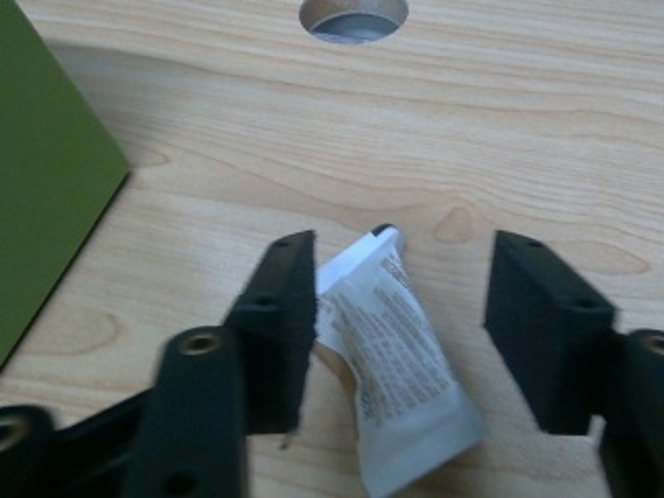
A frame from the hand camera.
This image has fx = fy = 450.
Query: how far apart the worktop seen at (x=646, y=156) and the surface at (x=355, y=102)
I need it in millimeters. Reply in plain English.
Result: Around 106 mm.
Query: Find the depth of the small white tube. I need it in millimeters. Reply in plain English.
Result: It's roughly 107 mm from the lens.
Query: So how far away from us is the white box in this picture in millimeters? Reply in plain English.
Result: I don't see a white box.
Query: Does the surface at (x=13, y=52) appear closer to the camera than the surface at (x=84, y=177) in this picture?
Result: yes
